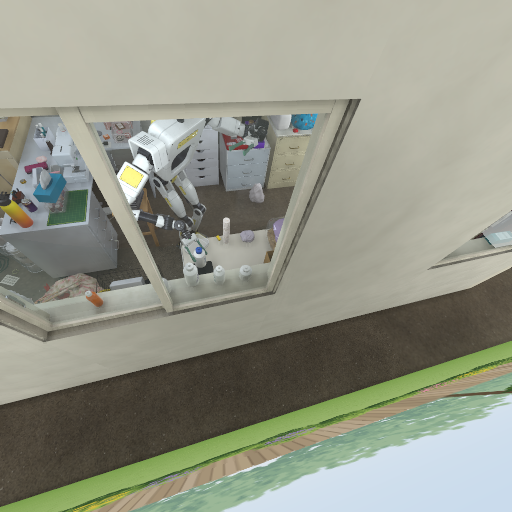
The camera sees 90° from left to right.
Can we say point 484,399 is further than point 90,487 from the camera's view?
No

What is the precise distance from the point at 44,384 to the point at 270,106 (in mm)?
2309

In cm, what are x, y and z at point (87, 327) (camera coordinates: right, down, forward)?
(-81.8, 34.7, 124.2)

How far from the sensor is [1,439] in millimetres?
1851

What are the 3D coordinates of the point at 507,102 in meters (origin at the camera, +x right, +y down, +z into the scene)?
(0.659, -0.402, 0.670)

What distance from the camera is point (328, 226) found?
3.179 ft

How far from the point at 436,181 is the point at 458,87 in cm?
37.4

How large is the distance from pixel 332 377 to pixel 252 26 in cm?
251.7

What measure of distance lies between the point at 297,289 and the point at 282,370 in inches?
46.35

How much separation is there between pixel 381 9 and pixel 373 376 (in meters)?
2.62

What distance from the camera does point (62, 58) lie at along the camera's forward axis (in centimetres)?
37.1

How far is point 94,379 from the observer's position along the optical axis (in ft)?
6.70

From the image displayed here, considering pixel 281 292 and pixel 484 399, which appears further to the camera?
pixel 281 292

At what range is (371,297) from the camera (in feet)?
6.97

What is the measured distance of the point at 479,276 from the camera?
2.56m

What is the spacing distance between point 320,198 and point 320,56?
403 mm

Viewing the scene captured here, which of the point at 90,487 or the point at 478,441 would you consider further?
the point at 90,487

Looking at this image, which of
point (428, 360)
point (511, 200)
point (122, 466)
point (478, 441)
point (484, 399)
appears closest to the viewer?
point (478, 441)

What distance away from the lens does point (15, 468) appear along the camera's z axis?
5.839ft

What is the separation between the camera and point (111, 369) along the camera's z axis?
6.290ft

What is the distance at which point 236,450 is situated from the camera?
1034 millimetres

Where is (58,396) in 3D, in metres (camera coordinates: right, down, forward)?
(-1.561, 1.111, 2.022)

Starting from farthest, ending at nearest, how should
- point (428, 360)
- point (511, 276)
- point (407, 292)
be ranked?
point (511, 276)
point (428, 360)
point (407, 292)
